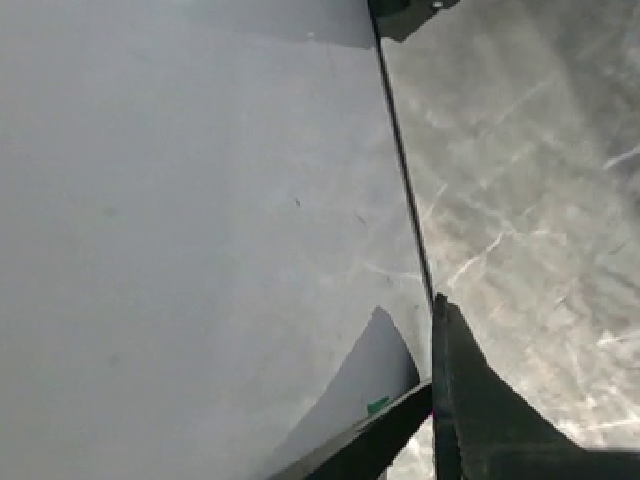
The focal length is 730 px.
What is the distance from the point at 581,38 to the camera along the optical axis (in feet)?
0.699

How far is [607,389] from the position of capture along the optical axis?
0.243 metres

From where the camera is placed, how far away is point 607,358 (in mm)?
239

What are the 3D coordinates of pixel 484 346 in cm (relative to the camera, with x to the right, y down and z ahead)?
(6.7, 4.4, 29.3)

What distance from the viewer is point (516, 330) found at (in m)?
0.275

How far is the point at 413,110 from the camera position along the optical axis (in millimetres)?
293

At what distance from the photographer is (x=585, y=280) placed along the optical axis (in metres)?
0.238

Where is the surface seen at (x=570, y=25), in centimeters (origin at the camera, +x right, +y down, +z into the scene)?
(7.7, -6.6, 21.5)

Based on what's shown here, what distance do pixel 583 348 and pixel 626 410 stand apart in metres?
0.025

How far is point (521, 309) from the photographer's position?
270 millimetres

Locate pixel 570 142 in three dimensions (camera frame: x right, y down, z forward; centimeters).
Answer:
(8.1, -3.2, 22.8)

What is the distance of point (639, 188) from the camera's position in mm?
210

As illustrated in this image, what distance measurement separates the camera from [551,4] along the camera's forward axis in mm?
219

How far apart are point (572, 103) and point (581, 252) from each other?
5.0 centimetres
